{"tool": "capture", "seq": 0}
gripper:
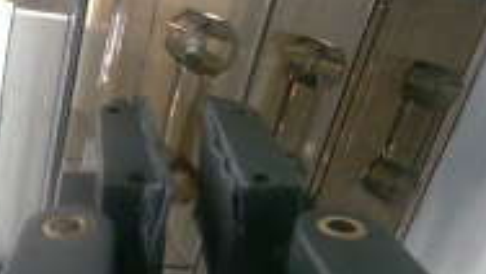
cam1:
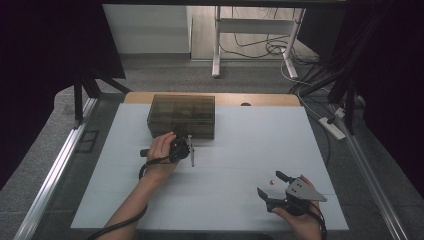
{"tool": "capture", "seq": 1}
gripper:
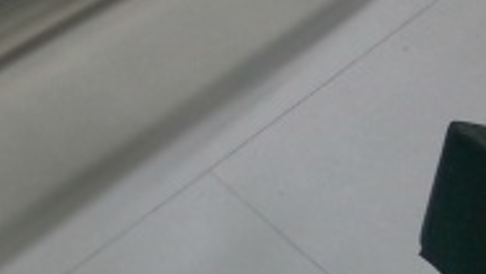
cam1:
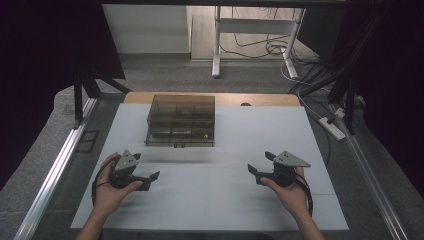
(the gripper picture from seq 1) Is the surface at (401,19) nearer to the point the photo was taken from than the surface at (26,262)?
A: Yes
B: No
B
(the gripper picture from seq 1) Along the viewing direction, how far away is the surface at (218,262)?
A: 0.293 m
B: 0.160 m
B
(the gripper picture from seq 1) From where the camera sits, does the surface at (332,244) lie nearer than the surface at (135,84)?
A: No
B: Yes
B
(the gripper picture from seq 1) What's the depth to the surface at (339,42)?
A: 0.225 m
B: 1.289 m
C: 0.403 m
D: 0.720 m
A
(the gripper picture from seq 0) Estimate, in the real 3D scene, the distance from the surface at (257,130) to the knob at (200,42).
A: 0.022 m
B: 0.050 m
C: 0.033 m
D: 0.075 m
A
